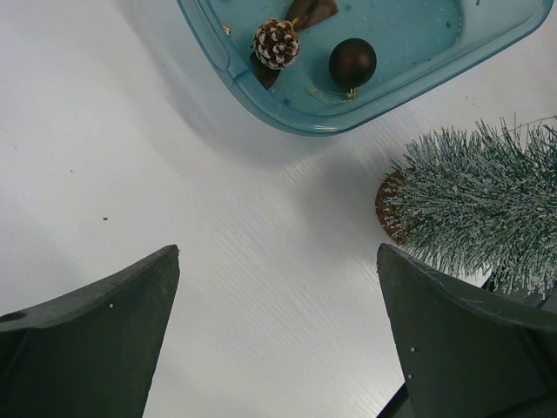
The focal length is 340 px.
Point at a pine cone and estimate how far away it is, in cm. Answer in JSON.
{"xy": [275, 45], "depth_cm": 31.1}
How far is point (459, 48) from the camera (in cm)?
40.8
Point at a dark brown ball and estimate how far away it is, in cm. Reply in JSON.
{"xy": [352, 61], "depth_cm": 32.7}
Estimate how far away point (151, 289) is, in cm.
11.7
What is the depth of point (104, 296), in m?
0.09
